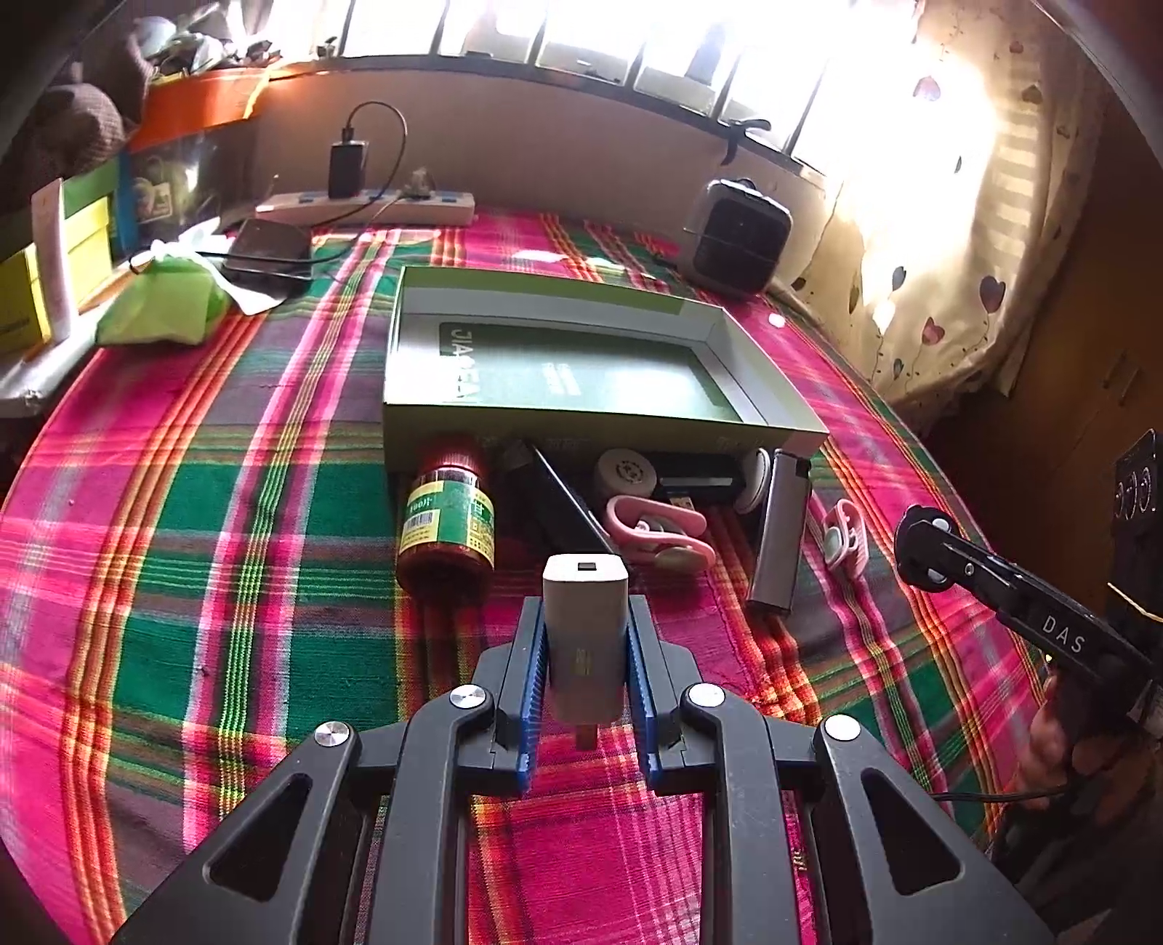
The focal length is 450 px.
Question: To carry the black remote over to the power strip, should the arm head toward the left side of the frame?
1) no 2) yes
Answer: 2) yes

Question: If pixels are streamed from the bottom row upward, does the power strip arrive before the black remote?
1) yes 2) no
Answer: 2) no

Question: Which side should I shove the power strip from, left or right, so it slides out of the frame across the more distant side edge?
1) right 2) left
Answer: 2) left

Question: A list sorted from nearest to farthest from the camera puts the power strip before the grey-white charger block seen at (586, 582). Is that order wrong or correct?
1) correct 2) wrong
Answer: 2) wrong

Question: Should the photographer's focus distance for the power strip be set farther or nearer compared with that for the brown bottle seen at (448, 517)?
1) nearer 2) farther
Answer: 2) farther

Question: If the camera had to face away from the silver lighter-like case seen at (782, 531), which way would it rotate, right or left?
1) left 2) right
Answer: 1) left

